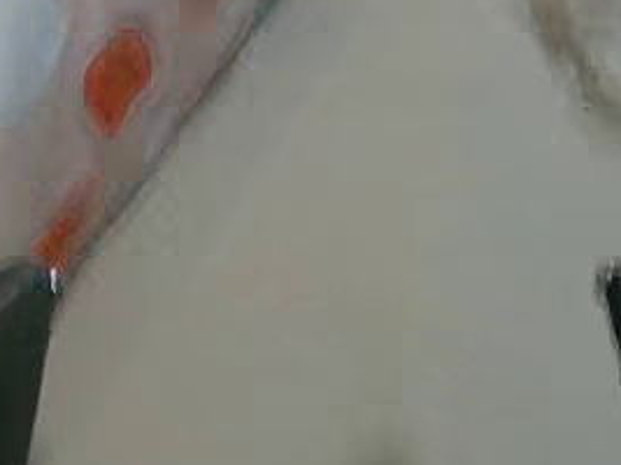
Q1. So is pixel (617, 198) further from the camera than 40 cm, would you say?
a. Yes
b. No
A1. b. No

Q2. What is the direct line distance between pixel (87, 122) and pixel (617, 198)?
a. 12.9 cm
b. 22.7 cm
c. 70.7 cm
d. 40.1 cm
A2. a. 12.9 cm

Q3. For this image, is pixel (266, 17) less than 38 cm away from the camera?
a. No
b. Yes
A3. b. Yes

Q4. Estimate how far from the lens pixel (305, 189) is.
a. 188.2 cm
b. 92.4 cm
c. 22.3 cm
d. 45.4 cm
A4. c. 22.3 cm

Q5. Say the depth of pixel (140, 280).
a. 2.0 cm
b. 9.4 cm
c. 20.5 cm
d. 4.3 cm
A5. c. 20.5 cm

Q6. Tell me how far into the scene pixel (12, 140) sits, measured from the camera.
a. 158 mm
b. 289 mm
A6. a. 158 mm

